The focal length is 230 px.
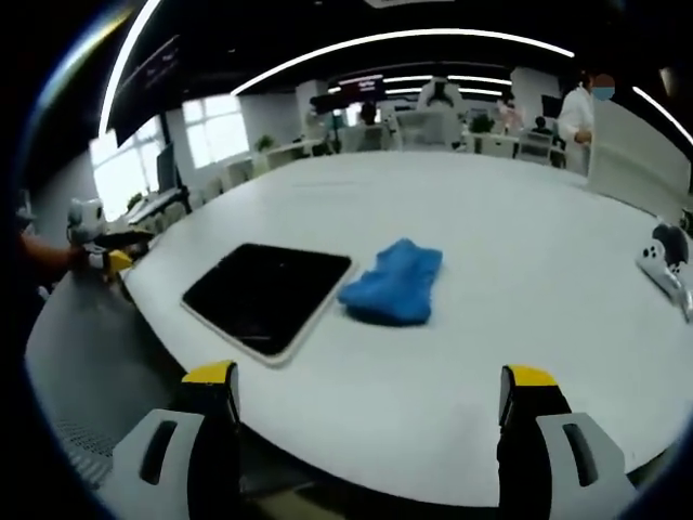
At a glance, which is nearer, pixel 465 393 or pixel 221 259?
pixel 465 393

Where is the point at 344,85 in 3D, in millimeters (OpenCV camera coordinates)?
(-184, -2449, 2408)

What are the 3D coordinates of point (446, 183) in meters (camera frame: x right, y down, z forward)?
(0.224, -0.204, 0.523)

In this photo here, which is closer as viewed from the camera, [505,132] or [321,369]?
[321,369]

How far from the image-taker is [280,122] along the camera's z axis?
5085 mm

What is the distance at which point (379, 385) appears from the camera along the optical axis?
0.154 metres

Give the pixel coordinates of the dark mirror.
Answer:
[269,296]

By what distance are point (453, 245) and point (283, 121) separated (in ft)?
21.593

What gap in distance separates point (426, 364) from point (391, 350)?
0.031m

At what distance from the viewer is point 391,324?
201 mm

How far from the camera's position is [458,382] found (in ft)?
0.467

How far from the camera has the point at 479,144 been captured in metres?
2.278

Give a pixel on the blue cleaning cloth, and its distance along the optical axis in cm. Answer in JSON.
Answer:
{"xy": [393, 283], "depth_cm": 20.8}

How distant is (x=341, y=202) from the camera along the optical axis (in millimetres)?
486

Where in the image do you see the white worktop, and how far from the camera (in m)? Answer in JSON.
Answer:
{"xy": [520, 281], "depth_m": 0.215}

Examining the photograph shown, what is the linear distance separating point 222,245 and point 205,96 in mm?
5585

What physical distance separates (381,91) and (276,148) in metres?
2.330

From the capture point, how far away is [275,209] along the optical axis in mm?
524

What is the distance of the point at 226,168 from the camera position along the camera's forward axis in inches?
149.56

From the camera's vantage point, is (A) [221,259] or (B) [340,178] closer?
(A) [221,259]
